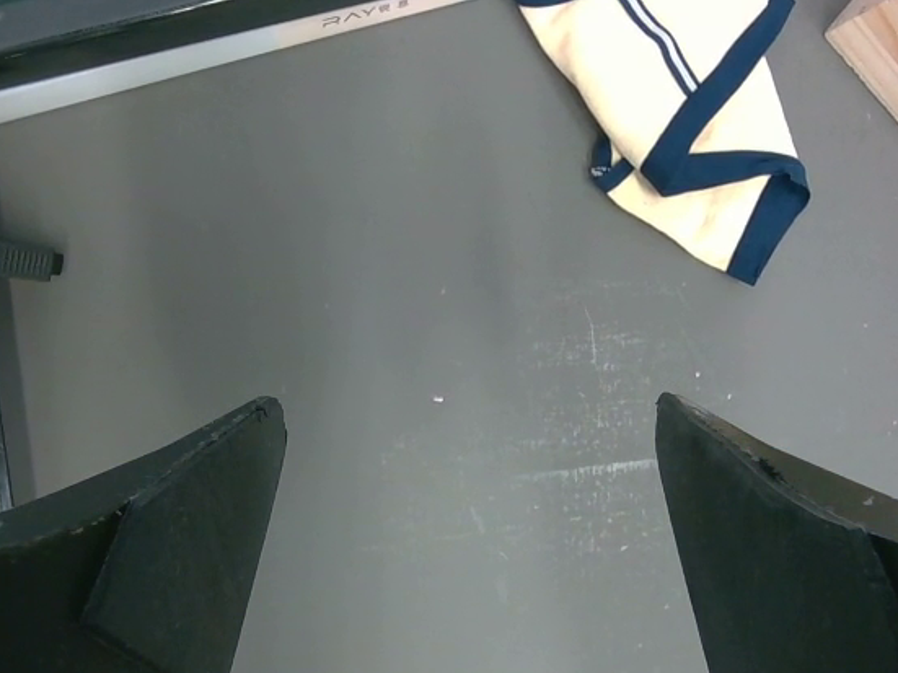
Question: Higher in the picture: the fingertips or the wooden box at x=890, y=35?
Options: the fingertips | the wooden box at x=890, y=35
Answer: the wooden box at x=890, y=35

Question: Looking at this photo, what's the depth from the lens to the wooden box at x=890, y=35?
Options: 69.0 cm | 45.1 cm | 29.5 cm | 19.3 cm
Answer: 29.5 cm

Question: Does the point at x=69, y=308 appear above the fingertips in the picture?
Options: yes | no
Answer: yes

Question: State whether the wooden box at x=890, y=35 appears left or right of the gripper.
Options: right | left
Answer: right

